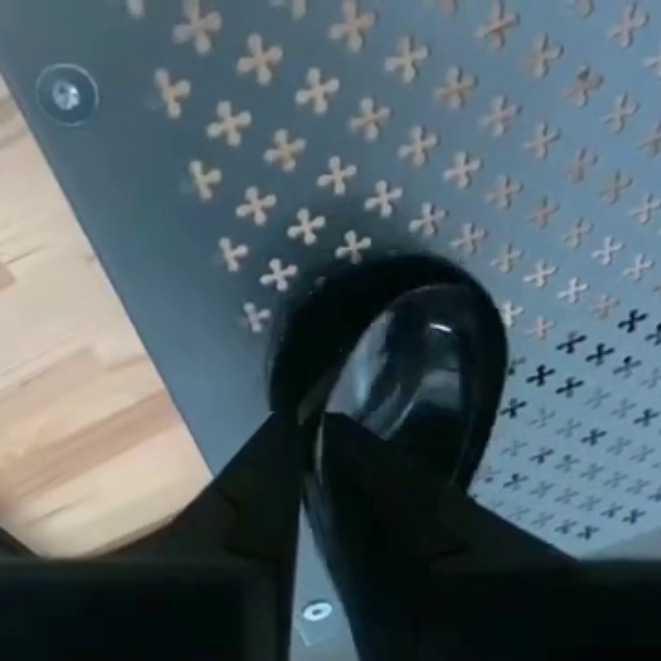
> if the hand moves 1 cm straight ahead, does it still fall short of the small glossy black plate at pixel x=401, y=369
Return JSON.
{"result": true}
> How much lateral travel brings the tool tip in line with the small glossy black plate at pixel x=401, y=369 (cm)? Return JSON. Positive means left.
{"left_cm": -2.0}
